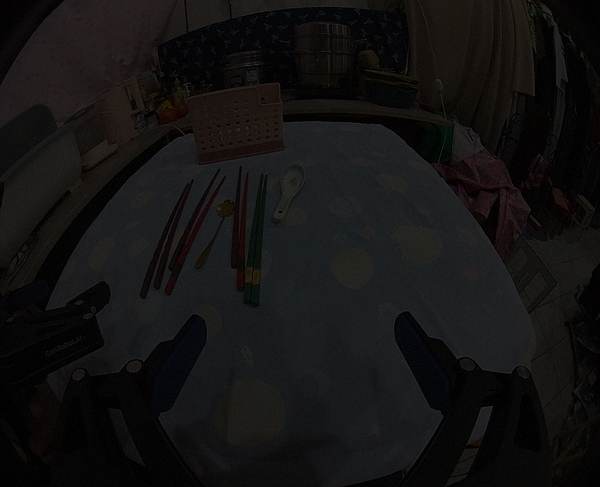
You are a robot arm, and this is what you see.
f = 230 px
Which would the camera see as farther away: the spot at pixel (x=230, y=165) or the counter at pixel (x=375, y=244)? spot at pixel (x=230, y=165)
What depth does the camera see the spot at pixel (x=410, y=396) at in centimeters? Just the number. 13.8
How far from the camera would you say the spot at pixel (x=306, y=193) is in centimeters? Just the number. 32.7
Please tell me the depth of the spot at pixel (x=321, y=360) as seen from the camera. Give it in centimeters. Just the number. 16.6
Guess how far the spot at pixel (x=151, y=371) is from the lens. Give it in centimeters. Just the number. 6.3
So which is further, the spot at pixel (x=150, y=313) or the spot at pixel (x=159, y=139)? spot at pixel (x=159, y=139)
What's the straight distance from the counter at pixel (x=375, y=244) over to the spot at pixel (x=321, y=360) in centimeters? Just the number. 14.5
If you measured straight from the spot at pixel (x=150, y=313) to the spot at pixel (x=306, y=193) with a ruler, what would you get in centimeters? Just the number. 25.5
